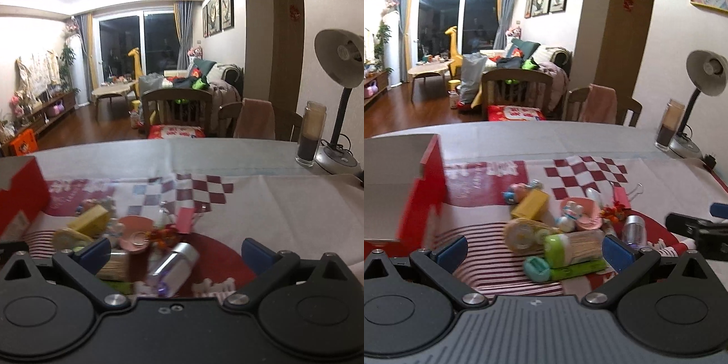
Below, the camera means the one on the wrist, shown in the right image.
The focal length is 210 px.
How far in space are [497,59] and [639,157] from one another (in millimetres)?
2339

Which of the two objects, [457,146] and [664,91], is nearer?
[457,146]

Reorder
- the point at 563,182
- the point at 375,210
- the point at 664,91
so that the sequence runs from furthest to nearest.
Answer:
the point at 664,91 > the point at 563,182 > the point at 375,210

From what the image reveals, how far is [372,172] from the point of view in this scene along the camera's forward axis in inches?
12.14

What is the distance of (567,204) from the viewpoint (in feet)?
1.028

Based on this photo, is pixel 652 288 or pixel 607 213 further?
pixel 607 213

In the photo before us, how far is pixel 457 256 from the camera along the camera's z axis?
0.377 feet

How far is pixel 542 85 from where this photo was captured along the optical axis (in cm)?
133.4

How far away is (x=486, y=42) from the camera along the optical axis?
12.227 feet

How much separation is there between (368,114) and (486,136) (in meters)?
3.105

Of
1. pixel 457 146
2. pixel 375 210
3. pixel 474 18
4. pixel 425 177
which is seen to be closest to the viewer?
pixel 425 177

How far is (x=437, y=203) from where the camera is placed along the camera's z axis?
294 millimetres

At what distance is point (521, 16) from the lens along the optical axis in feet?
10.808

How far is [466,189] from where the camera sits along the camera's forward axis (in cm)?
36.3

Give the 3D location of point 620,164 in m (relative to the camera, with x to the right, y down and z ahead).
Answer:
(0.189, -0.045, 0.508)

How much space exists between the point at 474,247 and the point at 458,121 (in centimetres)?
222.9

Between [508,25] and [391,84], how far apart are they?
2.773 m

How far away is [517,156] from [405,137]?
9.70 inches

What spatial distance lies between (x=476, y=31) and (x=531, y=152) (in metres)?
4.597

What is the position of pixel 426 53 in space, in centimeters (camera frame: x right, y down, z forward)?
(-254.8, -282.3, 340.1)

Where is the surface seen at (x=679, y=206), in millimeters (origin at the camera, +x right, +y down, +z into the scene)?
(314, 55, 418)

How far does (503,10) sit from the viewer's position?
321.9cm
